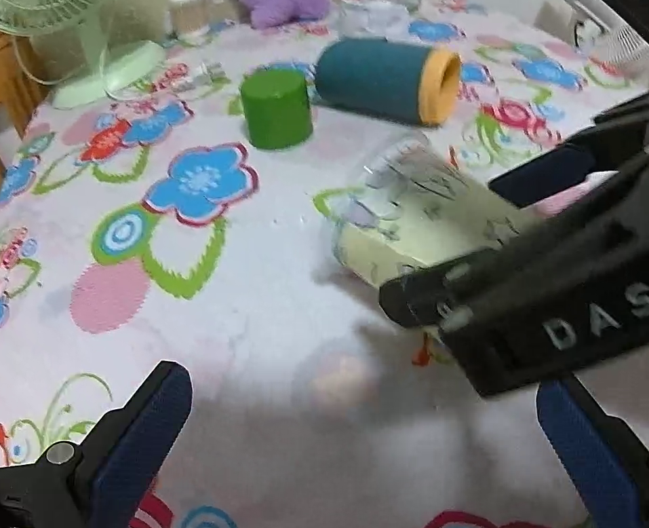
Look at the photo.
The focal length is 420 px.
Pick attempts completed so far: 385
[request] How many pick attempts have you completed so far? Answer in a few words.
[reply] 385 pick attempts
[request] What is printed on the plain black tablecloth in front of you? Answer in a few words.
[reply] It's white, with colourful flowers.
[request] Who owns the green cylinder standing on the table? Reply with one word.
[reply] Unknown
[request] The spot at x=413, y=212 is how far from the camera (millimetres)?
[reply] About 157 mm.
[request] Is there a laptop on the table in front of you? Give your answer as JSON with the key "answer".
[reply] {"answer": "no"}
